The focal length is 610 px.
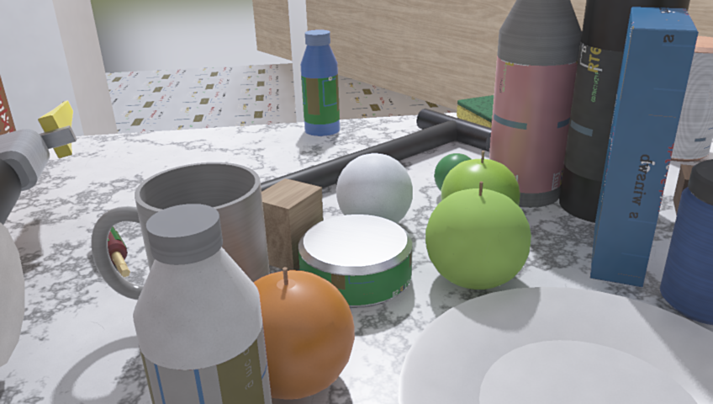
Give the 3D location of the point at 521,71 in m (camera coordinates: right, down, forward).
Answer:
(0.140, -0.111, 0.516)

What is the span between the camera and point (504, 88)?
535 millimetres

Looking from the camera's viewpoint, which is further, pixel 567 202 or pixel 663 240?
pixel 567 202

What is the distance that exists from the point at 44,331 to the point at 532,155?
1.359 ft

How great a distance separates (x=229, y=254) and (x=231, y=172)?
0.070m

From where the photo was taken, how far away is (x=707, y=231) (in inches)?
14.94

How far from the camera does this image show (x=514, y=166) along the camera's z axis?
1.815 ft

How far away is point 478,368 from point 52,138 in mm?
392

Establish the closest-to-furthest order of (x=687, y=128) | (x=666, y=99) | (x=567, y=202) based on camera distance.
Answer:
1. (x=666, y=99)
2. (x=567, y=202)
3. (x=687, y=128)

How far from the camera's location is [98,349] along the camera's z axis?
1.308 feet

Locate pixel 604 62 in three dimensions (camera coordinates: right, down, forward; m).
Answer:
(0.197, -0.111, 0.482)

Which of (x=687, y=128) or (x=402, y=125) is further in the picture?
(x=402, y=125)

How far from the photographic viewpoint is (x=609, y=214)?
43.2 centimetres

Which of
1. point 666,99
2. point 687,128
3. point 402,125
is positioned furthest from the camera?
point 402,125

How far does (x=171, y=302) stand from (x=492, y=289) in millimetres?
266

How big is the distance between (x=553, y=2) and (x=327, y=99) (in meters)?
0.312

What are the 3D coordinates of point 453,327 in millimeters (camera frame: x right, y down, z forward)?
(62, 81, 390)

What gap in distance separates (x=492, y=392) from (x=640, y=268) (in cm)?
16.8

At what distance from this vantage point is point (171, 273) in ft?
0.826

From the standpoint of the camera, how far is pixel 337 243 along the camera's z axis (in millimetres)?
445

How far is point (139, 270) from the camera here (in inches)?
19.08

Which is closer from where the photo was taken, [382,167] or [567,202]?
[382,167]

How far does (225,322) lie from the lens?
256 millimetres
